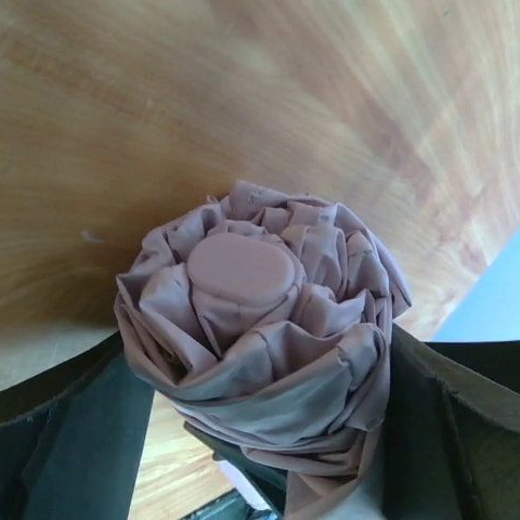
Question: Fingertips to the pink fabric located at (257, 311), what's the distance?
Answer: 5.2 centimetres

